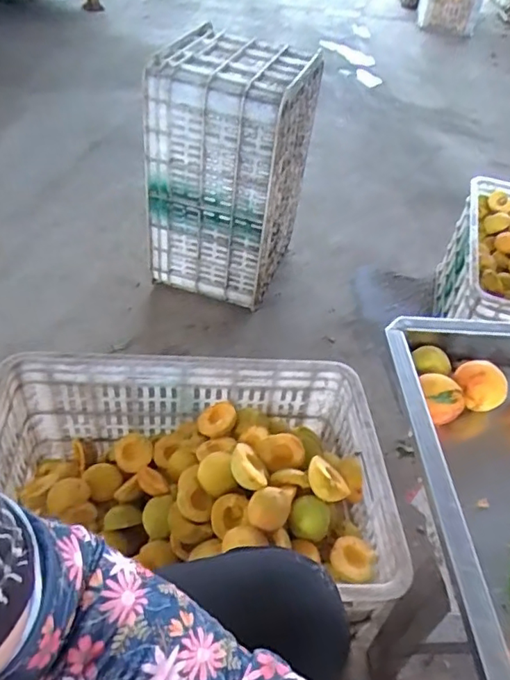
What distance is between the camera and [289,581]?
0.444 meters

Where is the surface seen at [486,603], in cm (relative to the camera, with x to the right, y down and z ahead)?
(18.3, 20.8, 42.5)

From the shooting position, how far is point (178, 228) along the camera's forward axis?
3.874ft

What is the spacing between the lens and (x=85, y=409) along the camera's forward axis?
85.6 cm

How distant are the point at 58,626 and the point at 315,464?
0.474 metres

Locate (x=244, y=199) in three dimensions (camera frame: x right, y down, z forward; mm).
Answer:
(-22, -287, 1103)

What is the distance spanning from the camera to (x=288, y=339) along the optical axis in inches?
50.87

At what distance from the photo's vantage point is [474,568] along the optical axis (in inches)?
17.43

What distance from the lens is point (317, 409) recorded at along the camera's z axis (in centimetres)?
89.3

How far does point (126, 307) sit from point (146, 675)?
3.542 ft

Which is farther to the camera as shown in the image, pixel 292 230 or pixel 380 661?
pixel 292 230

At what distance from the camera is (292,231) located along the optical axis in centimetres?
148.3

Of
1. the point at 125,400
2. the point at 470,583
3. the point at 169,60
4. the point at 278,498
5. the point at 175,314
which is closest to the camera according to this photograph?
the point at 470,583

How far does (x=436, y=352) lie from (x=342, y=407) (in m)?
0.227

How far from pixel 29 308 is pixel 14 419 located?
21.64 inches

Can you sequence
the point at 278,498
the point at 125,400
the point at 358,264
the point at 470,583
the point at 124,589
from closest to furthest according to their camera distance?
the point at 124,589
the point at 470,583
the point at 278,498
the point at 125,400
the point at 358,264

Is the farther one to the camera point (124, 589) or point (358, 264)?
point (358, 264)

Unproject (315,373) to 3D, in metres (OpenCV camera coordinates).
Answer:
(0.095, 0.053, 0.839)

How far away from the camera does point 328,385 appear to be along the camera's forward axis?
85.6cm

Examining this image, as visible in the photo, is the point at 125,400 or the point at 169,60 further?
the point at 169,60

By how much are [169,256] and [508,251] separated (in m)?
0.770

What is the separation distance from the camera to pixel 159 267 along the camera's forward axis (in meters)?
1.257

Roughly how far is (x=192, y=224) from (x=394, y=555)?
2.596ft
